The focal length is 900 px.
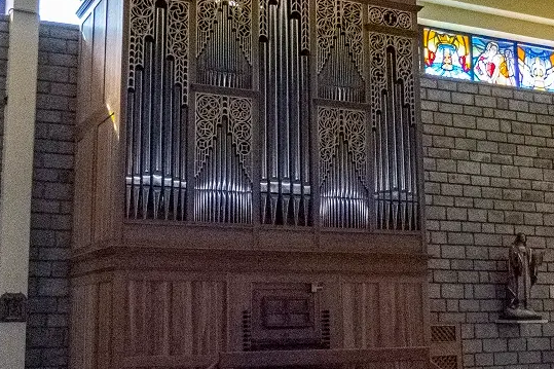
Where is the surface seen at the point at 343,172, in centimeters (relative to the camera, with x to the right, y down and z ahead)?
(53, -10, 718)

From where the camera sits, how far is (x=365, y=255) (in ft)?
23.3

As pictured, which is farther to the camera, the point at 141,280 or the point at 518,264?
the point at 518,264

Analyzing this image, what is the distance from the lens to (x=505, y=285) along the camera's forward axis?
9469 millimetres

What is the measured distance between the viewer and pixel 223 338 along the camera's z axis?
257 inches

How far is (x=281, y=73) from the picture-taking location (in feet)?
23.1

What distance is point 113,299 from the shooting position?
20.4ft

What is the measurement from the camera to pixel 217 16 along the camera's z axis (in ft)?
22.6

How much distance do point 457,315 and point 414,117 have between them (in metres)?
2.54

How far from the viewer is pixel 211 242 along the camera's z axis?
6524 mm

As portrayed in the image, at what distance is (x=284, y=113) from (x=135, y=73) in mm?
1231

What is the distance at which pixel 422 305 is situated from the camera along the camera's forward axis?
24.2 ft

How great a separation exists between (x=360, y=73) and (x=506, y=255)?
3.19 m

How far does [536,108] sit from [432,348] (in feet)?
10.2

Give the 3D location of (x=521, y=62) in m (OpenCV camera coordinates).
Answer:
(2.81, -1.41, 10.26)

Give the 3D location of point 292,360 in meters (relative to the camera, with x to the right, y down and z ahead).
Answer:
(0.11, 1.23, 6.38)

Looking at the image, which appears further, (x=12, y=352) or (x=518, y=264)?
(x=518, y=264)

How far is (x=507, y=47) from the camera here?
1017cm

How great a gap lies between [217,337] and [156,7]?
8.12 feet

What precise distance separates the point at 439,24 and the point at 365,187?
3043 mm
